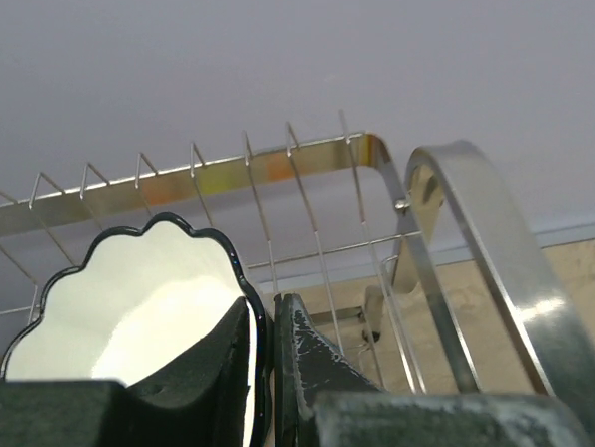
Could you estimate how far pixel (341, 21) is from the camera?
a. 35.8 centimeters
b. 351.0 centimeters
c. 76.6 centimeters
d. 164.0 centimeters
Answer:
a
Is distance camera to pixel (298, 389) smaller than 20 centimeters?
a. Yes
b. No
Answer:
a
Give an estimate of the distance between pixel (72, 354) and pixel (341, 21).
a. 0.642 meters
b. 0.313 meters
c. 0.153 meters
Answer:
b
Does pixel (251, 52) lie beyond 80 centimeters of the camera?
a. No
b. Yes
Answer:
a
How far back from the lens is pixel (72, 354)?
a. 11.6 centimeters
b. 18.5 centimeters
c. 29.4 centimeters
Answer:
b
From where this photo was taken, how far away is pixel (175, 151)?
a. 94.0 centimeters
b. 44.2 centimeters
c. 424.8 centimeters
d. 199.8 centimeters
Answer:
b
